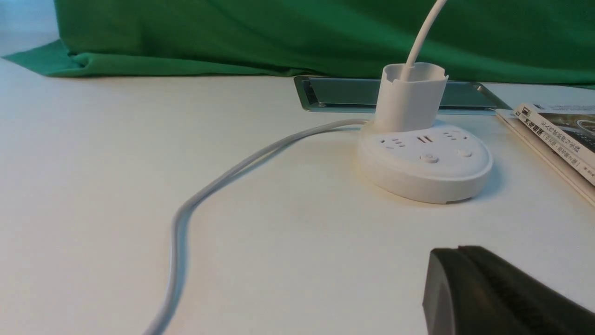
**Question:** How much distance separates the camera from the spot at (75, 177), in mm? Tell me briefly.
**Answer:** The spot at (75, 177) sits 362 millimeters from the camera.

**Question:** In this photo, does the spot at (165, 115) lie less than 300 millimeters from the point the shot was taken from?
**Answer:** No.

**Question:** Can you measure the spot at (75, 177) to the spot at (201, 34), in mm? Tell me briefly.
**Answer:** The Euclidean distance from the spot at (75, 177) to the spot at (201, 34) measures 264 millimeters.

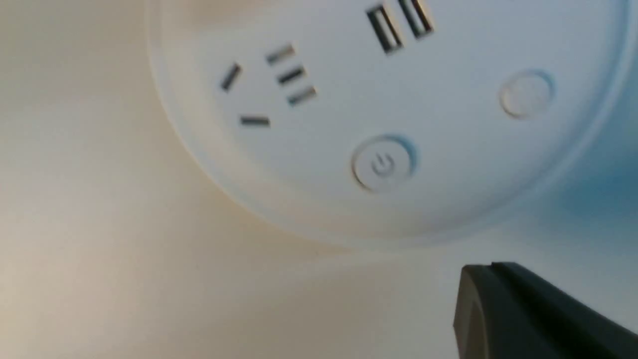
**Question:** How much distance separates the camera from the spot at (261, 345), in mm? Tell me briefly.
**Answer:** The spot at (261, 345) sits 131 millimeters from the camera.

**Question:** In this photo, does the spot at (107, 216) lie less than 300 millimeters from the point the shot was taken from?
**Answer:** Yes.

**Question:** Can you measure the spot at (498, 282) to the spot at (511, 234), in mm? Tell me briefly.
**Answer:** The Euclidean distance from the spot at (498, 282) to the spot at (511, 234) measures 30 millimeters.

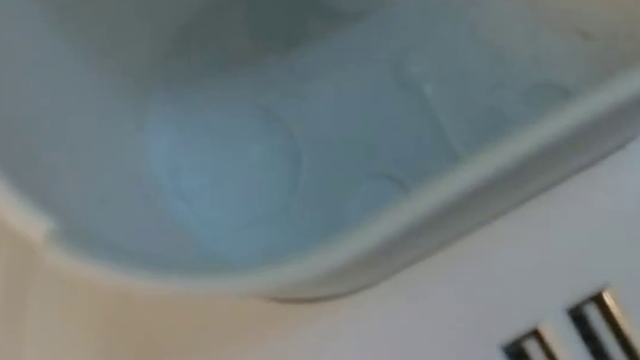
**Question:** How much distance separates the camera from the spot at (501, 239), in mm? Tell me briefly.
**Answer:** The spot at (501, 239) sits 127 millimeters from the camera.

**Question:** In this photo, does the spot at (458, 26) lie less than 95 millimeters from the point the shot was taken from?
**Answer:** No.

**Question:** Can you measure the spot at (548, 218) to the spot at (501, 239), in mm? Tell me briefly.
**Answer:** The Euclidean distance from the spot at (548, 218) to the spot at (501, 239) measures 6 millimeters.

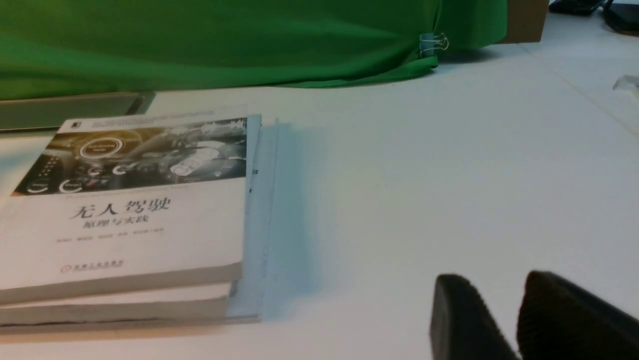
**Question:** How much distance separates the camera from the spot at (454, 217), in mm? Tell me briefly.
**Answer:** The spot at (454, 217) sits 332 millimeters from the camera.

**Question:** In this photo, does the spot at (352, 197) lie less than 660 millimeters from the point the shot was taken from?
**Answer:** Yes.

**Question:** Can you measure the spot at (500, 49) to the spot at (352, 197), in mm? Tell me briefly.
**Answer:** The Euclidean distance from the spot at (500, 49) to the spot at (352, 197) measures 378 millimeters.

